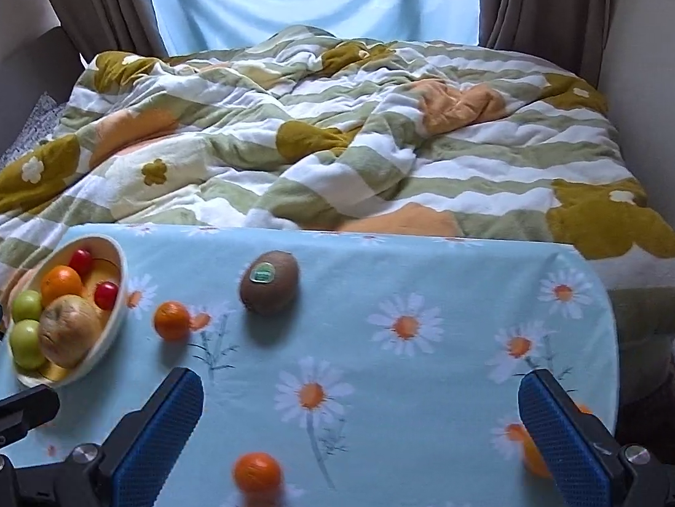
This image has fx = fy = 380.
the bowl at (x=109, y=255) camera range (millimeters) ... 381
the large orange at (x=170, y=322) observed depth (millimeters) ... 310
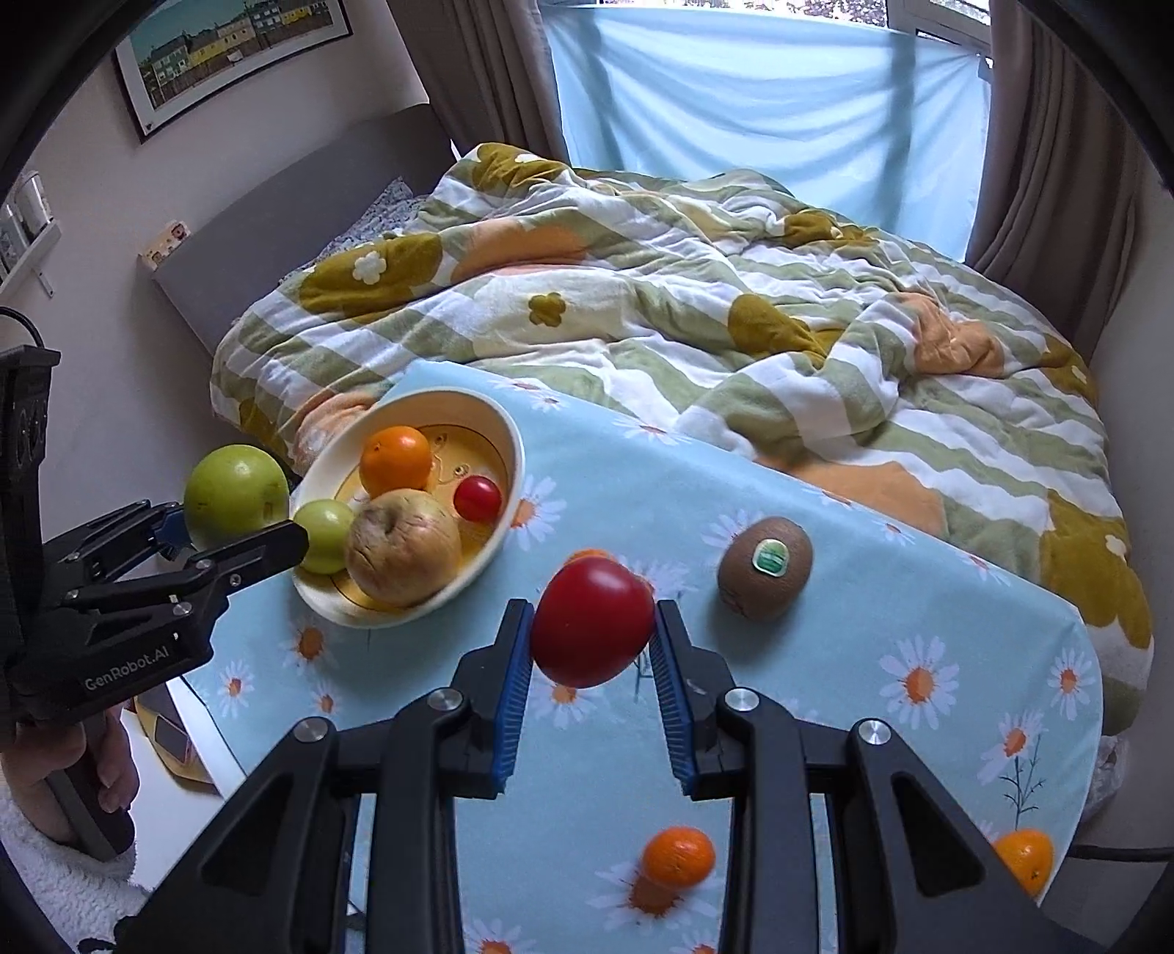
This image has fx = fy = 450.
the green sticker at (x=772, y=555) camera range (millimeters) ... 229
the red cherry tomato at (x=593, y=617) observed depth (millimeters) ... 107
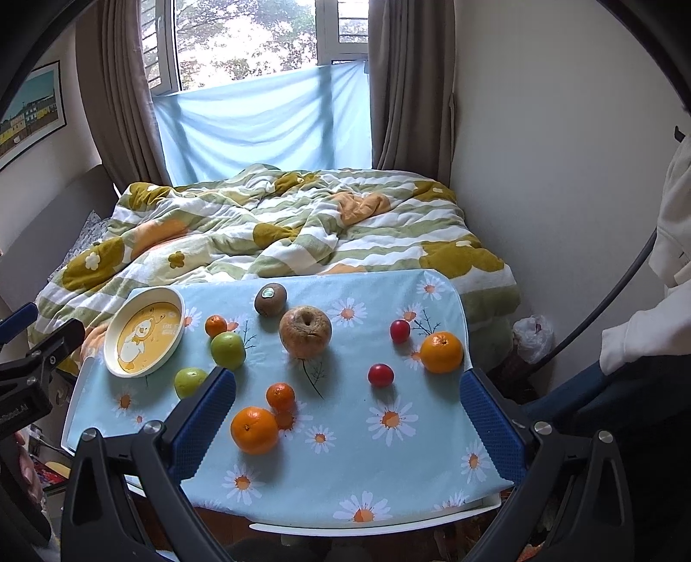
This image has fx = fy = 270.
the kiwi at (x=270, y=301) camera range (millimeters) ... 403
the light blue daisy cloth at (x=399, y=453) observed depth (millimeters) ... 274
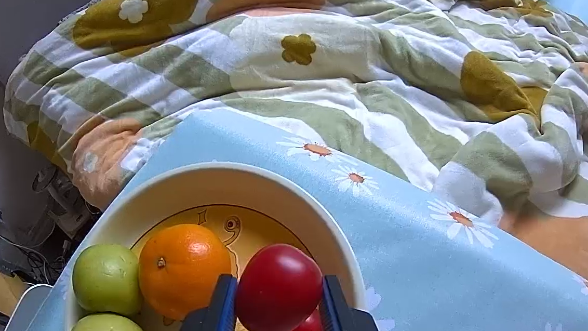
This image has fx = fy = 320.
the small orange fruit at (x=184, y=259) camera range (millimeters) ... 167
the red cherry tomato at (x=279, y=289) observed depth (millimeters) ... 106
